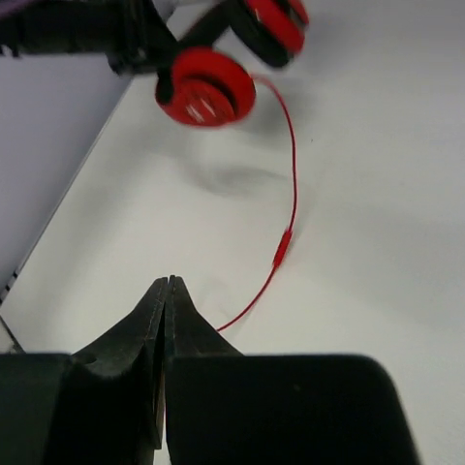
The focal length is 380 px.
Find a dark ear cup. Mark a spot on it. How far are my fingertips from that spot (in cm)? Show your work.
Where the fingertips would meet: at (169, 285), depth ≈ 14.9 cm
Dark ear cup: at (207, 91), depth ≈ 34.1 cm
Forward = object depth - fingertip depth = 34.1 - 14.9 = 19.2 cm
Right of the fingertips ≈ 2.7 cm
Down from the fingertips ≈ -14.7 cm
Total distance = sqrt(forward^2 + right^2 + down^2) = sqrt(19.2^2 + 2.7^2 + (-14.7)^2) = 24.3 cm
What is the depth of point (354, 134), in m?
0.414
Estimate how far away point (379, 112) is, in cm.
40.6
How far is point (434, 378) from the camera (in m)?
0.289
